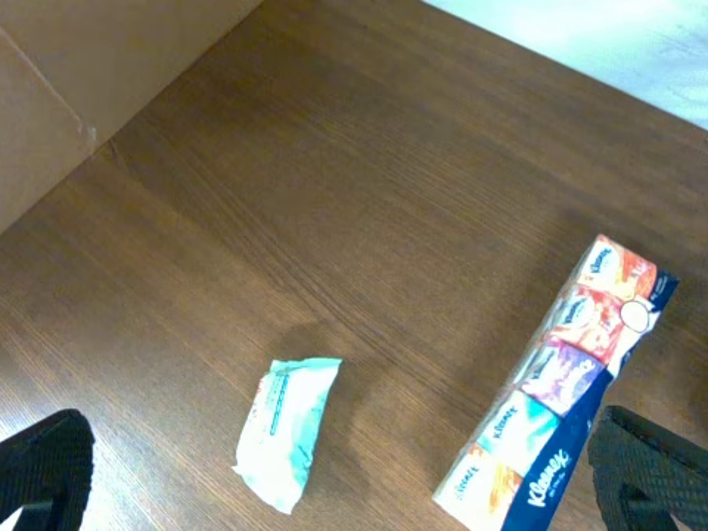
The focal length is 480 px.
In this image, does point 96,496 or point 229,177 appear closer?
point 96,496

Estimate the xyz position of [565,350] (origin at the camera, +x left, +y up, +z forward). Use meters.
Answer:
(-0.169, -0.068, 0.378)

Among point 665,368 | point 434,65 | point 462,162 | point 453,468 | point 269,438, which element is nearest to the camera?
point 453,468

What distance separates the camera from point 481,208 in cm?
50.4

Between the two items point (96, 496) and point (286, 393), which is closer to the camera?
point (96, 496)

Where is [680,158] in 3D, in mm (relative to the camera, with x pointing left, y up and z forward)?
(-353, 115, 508)

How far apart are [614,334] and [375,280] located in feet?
0.711

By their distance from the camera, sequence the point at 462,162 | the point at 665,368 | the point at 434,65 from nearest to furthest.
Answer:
the point at 665,368 → the point at 462,162 → the point at 434,65

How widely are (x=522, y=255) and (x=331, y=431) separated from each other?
25.2cm

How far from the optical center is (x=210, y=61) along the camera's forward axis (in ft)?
2.056

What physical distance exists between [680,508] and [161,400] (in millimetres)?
460

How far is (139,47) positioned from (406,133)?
12.81 inches

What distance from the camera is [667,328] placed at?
437mm

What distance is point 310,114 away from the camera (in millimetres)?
576

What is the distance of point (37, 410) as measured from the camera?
458 millimetres

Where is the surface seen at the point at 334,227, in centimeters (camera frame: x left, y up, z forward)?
(2.1, 4.0, 51.0)

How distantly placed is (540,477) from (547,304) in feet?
0.553

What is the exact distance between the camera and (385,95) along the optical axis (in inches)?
22.77

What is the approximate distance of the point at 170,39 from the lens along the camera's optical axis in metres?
0.582

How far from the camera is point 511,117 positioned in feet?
1.802

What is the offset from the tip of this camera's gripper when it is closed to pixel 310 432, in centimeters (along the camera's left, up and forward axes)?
(3.6, -10.5, 30.3)

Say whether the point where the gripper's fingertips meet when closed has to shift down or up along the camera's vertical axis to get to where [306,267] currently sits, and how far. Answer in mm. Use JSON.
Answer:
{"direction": "up", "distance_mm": 32}

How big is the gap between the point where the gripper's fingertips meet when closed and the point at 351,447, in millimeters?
348

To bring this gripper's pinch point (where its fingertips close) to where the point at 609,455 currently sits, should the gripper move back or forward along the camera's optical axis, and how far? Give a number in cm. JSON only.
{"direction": "back", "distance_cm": 2.0}

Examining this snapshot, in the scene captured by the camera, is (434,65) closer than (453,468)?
No

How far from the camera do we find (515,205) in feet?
1.647

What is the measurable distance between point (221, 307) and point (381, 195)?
204 mm
